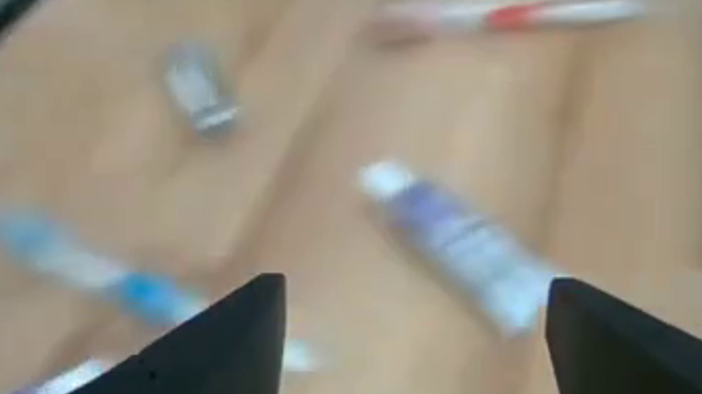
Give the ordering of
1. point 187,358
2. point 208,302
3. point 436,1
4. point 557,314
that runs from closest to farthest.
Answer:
point 187,358, point 557,314, point 208,302, point 436,1

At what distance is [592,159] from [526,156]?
3.5 cm

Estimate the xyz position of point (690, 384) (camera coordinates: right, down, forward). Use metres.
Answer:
(0.035, 0.019, 0.068)

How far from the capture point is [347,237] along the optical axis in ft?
1.042

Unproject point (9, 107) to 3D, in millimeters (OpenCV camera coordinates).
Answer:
(-186, -49, 365)

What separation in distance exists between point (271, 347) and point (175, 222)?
0.238 m

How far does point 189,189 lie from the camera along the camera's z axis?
33.3 centimetres

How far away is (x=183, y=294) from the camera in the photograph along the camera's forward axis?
0.299m

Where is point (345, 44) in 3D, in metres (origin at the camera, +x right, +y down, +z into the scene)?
(-0.003, -0.091, 0.397)

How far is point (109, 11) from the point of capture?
1.352 ft

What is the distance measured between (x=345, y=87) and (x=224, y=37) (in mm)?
83

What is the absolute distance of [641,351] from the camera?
7.6 centimetres

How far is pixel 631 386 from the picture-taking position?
0.259 feet

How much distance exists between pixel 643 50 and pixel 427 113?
0.146 meters

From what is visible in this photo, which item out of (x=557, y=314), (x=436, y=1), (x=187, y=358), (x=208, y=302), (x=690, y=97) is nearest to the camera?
(x=187, y=358)

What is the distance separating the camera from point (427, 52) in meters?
0.394

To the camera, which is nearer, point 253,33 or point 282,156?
point 282,156

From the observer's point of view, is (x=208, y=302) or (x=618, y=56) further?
(x=618, y=56)

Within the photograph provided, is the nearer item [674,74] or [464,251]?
[464,251]

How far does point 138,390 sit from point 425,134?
0.984ft

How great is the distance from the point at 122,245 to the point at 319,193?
96 millimetres

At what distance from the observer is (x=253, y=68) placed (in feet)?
1.260

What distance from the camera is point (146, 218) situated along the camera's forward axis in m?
0.323
